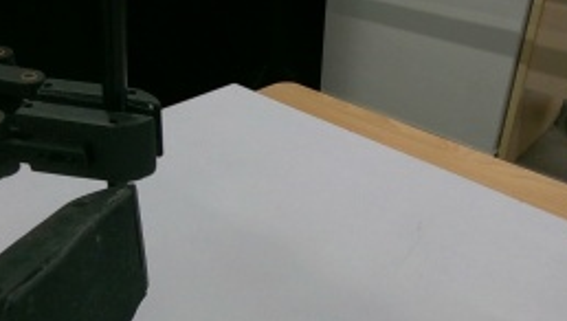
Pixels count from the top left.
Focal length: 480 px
The direct distance between the pen at (113, 18) and the spot at (253, 212) works out to 29.1 cm.
Measured from the camera, the pen at (113, 18) is 14.1 cm away.
The spot at (229, 165) appears at a camera distance of 48.4 cm.
The spot at (38, 16) appears at a camera distance of 118.8 cm.
Measured from the camera, the closer of the spot at (537, 286) and the spot at (253, 212) is the spot at (537, 286).
The z-distance from the camera to the spot at (69, 269) is 6.9 cm.
In camera coordinates, the spot at (392, 9) has a depth of 162.0 cm.
As the crow flies, the spot at (392, 9) to the spot at (38, 16) is 106.0 cm.
